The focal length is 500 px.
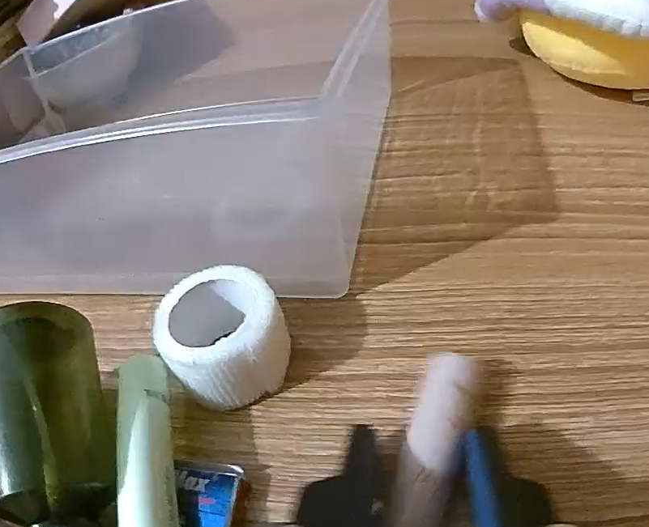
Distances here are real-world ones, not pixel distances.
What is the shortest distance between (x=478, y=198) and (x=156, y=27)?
211 millimetres

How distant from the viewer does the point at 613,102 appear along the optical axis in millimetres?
242

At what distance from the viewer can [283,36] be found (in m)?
0.259

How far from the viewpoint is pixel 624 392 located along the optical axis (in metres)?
0.124

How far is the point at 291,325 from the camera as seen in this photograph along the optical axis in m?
0.167

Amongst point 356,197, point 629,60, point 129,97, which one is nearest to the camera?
point 356,197

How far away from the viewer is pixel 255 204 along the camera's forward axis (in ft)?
0.474

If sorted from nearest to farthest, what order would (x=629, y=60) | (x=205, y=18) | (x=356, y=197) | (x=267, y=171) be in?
(x=267, y=171) → (x=356, y=197) → (x=629, y=60) → (x=205, y=18)

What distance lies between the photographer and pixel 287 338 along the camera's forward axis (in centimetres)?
15.1

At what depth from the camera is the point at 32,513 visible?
100mm

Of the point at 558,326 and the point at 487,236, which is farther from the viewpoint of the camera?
the point at 487,236

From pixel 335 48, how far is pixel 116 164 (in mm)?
162

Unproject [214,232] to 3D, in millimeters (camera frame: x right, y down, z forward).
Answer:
(-35, -10, 157)

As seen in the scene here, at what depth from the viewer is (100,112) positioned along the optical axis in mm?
313

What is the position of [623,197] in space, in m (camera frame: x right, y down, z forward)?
(0.124, -0.031, 0.184)

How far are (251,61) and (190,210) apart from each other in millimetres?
157

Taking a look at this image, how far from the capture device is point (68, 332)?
130 millimetres

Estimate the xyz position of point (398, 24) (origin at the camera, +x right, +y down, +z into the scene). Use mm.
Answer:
(51, -191, 365)

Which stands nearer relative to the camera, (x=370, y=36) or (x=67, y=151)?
(x=67, y=151)

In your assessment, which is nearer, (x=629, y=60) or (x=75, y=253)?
(x=75, y=253)

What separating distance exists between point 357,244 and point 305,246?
38mm

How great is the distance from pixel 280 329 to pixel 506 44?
282 mm

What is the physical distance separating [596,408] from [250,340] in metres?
0.100
